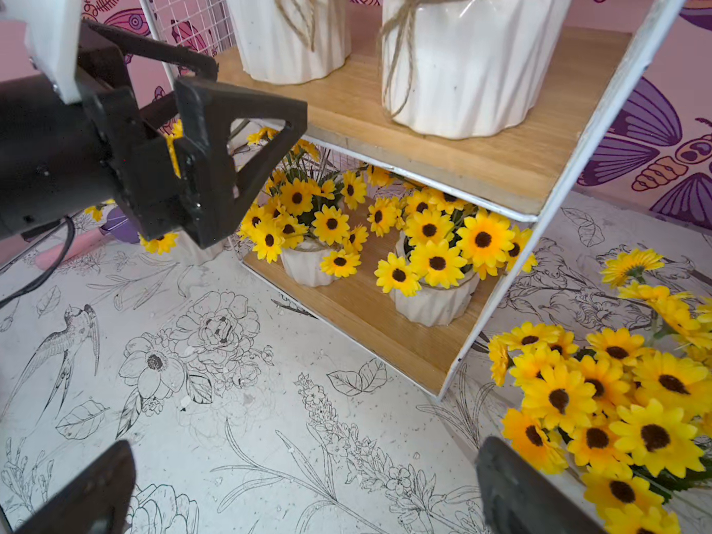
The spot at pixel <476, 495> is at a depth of 334 mm.
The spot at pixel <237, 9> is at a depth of 232 mm.
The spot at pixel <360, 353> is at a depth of 410 mm.
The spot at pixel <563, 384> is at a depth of 237 mm.
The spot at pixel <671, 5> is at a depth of 115 mm.
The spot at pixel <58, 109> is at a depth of 125 mm.
